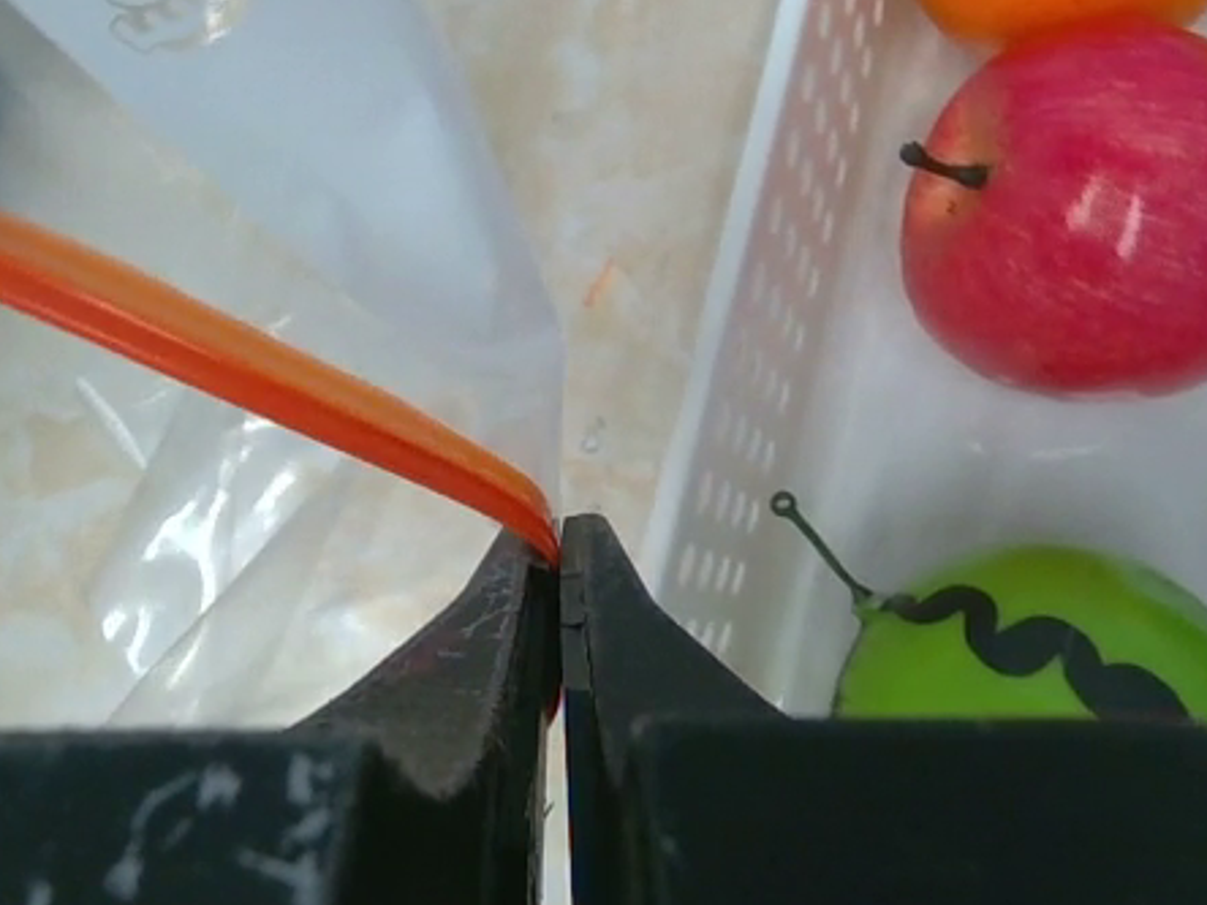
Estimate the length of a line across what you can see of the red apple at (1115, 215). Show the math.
True size ≈ 7.2 cm
Edge pixels: (1115, 23), (1115, 392)
Size in pixels = 392 - 23 = 369 px
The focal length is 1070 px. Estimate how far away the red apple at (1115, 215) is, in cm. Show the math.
Distance from the camera = focal length · true size / size in pixels = 1070 · 7.2 / 369 = 20.9 cm
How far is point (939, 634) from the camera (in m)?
0.191
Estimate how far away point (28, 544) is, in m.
0.354
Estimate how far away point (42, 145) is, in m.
0.378
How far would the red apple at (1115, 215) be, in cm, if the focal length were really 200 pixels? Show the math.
Distance from the camera = focal length · true size / size in pixels = 200 · 7.2 / 369 = 3.9 cm
